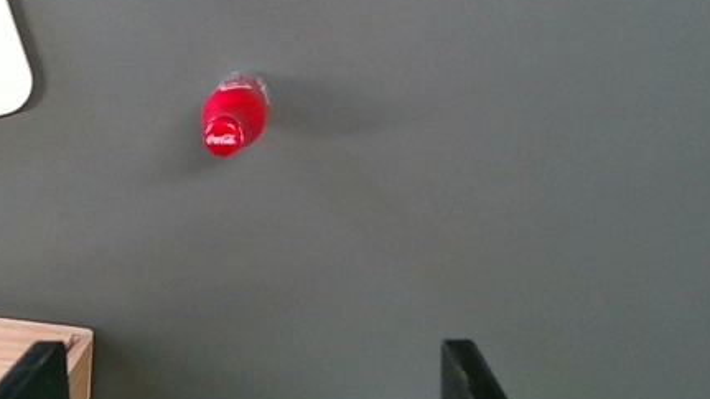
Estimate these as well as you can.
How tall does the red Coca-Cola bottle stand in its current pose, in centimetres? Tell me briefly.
Its top is 14.3 centimetres up.
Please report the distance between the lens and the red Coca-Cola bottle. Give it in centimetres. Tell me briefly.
Estimated at 49.0 centimetres.
